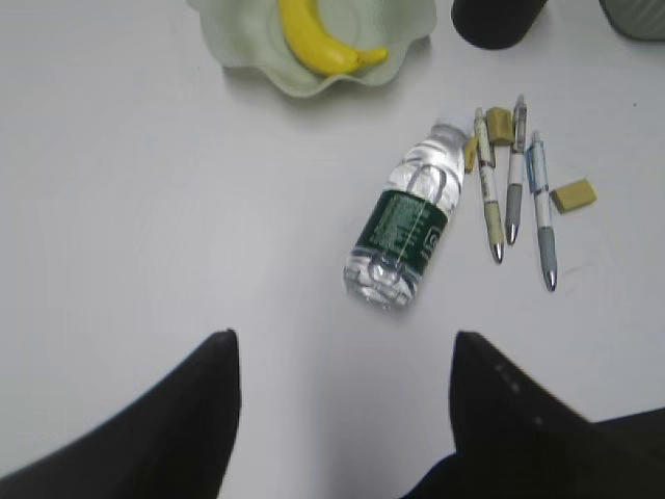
### right shift needed to reach the bottle at <391, 254>? Write 1 for yes and 0 for no.
1

### What left-right and up-down translation of the end effector aligns it with the banana at <322, 52>, leaving depth alone (centimeters)?
left 1.4 and up 6.1

### Measured only along the gripper's pointing direction, how far away from the fingertips is the banana at <322, 52> (centimeters)? Digits only.
36.8

